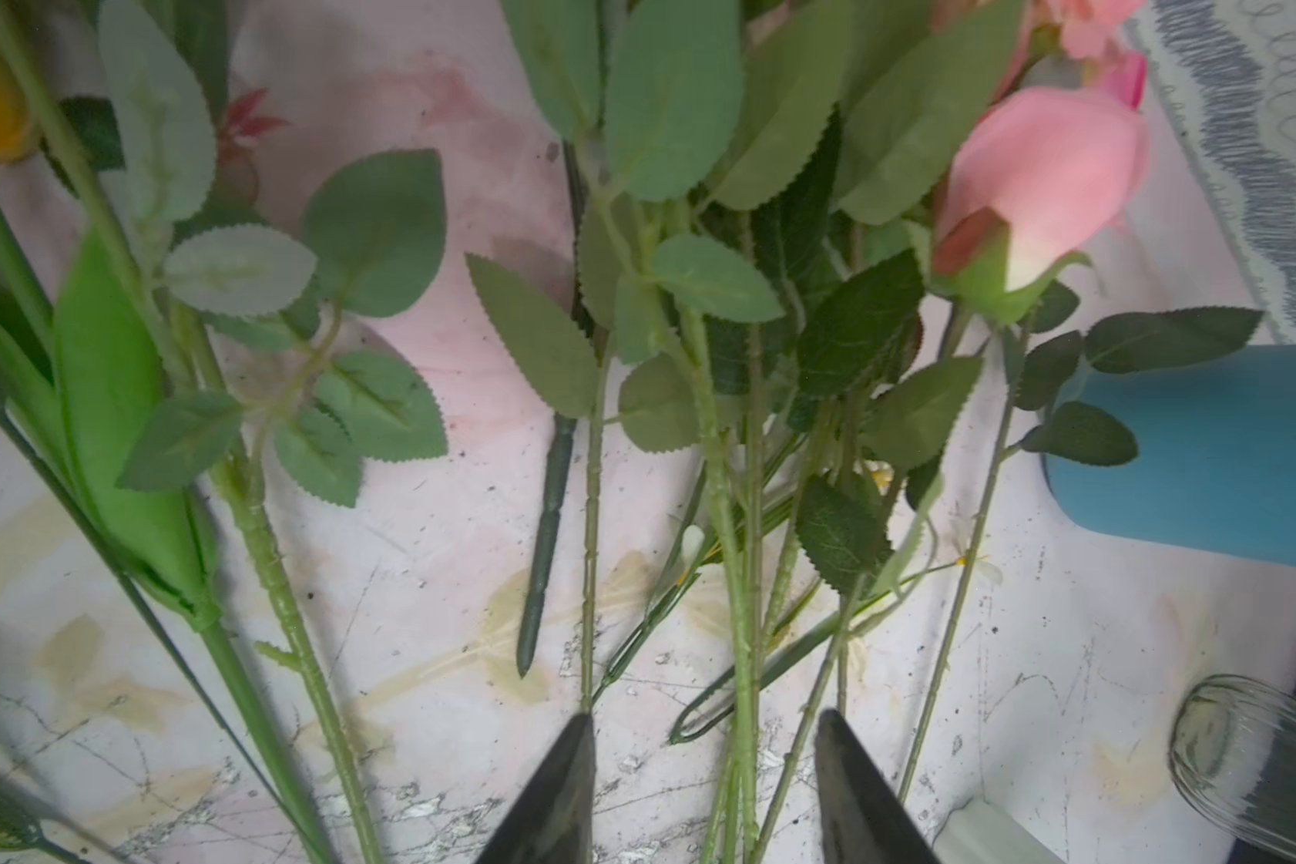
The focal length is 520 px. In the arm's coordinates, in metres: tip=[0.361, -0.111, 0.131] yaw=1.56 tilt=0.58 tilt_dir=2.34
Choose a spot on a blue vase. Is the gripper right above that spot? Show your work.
Blue vase: at (1294, 464)
Spot straight below the gripper: (586, 580)
Offset right in the image ≈ 0.255 m
Offset up in the image ≈ 0.038 m
Image right, in the arm's axes = (cos(yaw), sin(yaw)) = (cos(1.56), sin(1.56)) = (0.011, 1.000)
Image up, in the arm's axes = (-sin(yaw), cos(yaw)) = (-1.000, 0.011)
Move = offset right × image right + offset up × image up = 0.255 × (0.011, 1.000) + 0.038 × (-1.000, 0.011) = (-0.035, 0.255) m
Goal = tip + move = (0.361, -0.111) + (-0.035, 0.255) = (0.326, 0.144) m
Distance to move = √((-0.035)² + 0.255²) = 0.257 m
Lined up (within 0.02 m)? 0.257 ≥ 0.02, so no
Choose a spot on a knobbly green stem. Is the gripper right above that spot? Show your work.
Knobbly green stem: at (975, 544)
Spot straight below the gripper: (586, 580)
Offset right in the image ≈ 0.200 m
Offset up in the image ≈ -0.008 m, ignoring height (the point only appears above the landing spot because of the viewpoint)
Image right, in the arm's axes = (cos(yaw), sin(yaw)) = (cos(1.56), sin(1.56)) = (0.011, 1.000)
Image up, in the arm's axes = (-sin(yaw), cos(yaw)) = (-1.000, 0.011)
Move = offset right × image right + offset up × image up = 0.200 × (0.011, 1.000) + (-0.008) × (-1.000, 0.011) = (0.010, 0.200) m
Goal = tip + move = (0.361, -0.111) + (0.010, 0.200) = (0.371, 0.089) m
Distance to move = √(0.010² + 0.200²) = 0.200 m
Lined up (within 0.02 m)? 0.200 ≥ 0.02, so no
